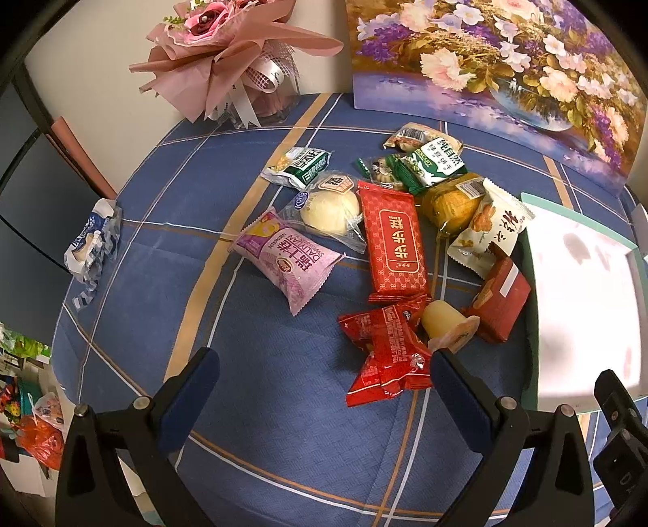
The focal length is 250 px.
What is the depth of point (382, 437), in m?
0.16
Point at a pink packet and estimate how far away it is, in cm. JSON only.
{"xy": [295, 264], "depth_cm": 20.0}
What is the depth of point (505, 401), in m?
0.06
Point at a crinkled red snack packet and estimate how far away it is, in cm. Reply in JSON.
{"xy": [397, 260], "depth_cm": 20.2}
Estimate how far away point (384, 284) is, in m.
0.19
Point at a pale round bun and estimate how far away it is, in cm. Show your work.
Pixel: (329, 211)
Edges: (301, 209), (359, 214)
Size in the image = √((359 − 301)² + (214 − 209)²) = 58 px
Actual size ≈ 5.1 cm
Distance = focal length × actual size ÷ size in the image = 250 × 5.1 ÷ 58 = 22.0 cm
